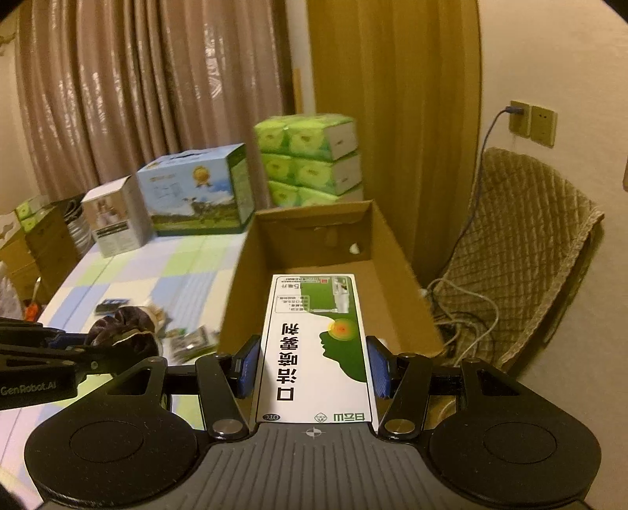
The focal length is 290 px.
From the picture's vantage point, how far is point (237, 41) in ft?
3.679

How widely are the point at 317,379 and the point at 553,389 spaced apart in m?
0.787

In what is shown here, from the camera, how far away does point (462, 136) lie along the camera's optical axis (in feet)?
2.399

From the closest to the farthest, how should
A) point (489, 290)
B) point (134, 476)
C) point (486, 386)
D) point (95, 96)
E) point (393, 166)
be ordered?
point (134, 476) < point (486, 386) < point (489, 290) < point (393, 166) < point (95, 96)

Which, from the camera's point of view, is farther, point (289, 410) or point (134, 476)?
point (289, 410)

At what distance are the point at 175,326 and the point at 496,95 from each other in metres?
0.962

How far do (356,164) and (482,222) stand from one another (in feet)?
1.284

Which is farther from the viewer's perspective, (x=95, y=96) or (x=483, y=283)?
(x=95, y=96)

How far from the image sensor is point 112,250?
2.231 feet

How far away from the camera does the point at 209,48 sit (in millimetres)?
1075

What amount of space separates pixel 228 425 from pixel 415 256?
980 mm

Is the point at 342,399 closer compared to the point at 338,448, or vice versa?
the point at 338,448

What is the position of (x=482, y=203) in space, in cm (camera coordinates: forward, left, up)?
(70.6, -47.0, 18.9)

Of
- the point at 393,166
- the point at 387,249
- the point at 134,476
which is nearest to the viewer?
the point at 134,476

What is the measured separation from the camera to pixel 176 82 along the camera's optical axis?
1.161 m

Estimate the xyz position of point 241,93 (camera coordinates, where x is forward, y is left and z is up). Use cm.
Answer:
(128.3, 36.4, 91.3)

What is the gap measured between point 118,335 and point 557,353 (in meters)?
0.834

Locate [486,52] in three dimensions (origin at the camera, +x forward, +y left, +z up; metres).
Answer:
(0.551, -0.493, 0.624)

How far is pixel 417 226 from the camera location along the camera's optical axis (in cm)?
89.6

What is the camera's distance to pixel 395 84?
63.4 centimetres

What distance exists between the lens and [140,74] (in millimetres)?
1083

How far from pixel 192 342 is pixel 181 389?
1.207 ft

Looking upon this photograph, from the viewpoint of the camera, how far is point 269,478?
4.3cm
